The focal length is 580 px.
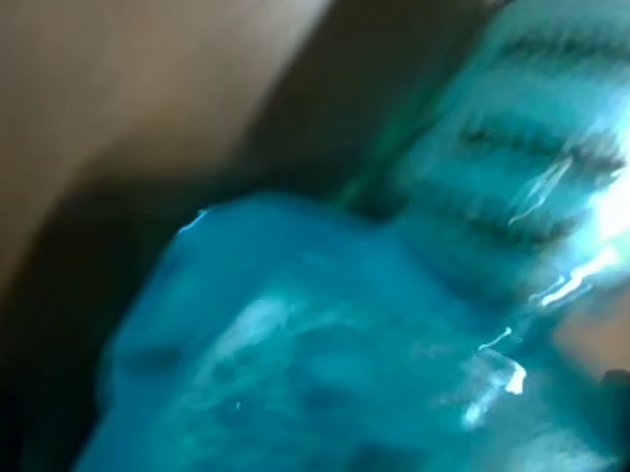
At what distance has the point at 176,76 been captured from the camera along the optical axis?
0.076 m

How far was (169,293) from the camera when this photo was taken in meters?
0.072

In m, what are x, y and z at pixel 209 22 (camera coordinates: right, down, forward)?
(-0.014, -0.027, 0.073)

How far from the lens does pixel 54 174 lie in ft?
0.255

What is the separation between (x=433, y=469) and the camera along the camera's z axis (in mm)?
77

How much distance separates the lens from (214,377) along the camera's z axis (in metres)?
0.070

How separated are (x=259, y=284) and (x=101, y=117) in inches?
1.23

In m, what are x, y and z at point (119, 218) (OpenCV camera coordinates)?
(-0.028, -0.003, 0.083)

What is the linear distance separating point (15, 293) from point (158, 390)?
0.101 ft

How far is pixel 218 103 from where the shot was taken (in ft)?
0.258

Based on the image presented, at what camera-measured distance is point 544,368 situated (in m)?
0.079

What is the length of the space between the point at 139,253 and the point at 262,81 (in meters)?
0.032

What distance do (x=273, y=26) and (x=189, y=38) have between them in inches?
0.44

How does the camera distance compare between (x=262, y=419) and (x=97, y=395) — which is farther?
(x=97, y=395)

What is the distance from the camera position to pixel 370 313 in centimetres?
7.1

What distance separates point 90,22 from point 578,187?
0.210ft

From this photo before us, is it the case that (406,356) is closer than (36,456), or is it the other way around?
(406,356)

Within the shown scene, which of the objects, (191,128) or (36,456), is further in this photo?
(36,456)

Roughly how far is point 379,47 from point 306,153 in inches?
0.71

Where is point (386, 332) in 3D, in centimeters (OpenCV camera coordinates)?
(0.9, 1.2, 7.2)

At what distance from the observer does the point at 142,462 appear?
0.071 m
